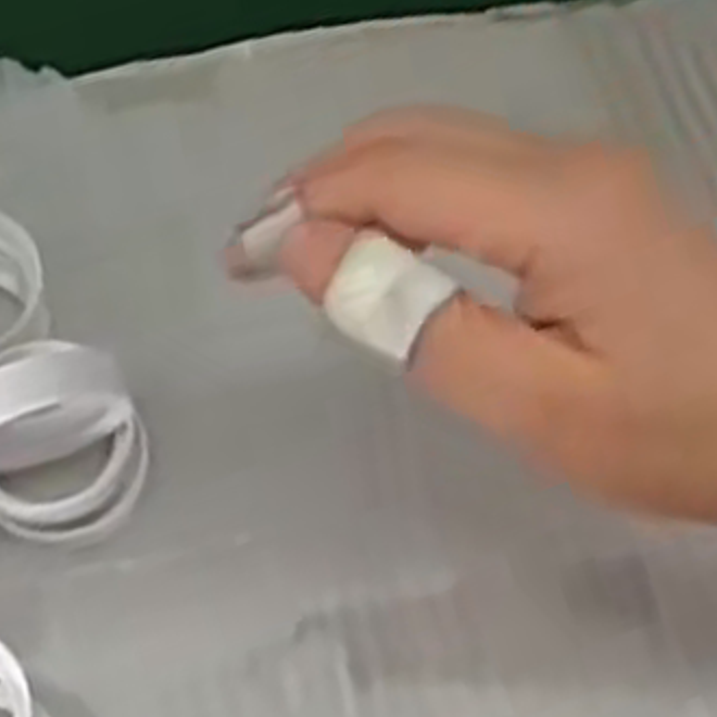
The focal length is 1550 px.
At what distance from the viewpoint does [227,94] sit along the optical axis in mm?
533

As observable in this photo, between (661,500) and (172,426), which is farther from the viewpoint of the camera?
(172,426)

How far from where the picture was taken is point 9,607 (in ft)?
1.52

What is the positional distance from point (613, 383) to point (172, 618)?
0.619 ft

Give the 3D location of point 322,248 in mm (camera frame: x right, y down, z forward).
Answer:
(-8, -24, 333)

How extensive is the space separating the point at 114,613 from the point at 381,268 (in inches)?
7.16

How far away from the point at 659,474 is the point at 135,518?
0.639 ft

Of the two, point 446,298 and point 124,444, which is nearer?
point 446,298

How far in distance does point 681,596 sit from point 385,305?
0.586 ft

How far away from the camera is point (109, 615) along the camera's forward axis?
46.0 cm

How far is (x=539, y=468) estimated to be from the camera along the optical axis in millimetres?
329

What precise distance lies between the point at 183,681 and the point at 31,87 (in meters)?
0.22

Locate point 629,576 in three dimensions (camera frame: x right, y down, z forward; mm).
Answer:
(78, 63, 462)

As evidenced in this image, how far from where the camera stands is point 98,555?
469 mm

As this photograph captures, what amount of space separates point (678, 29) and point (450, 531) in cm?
20.9

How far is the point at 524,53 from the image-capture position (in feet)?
1.81

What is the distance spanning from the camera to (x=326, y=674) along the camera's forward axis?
0.45 m

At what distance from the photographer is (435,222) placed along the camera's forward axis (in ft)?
1.08

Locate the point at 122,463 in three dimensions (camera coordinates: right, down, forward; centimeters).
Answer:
(-7.1, 3.1, 46.3)

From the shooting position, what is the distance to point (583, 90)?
1.774 ft

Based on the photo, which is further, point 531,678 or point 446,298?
point 531,678
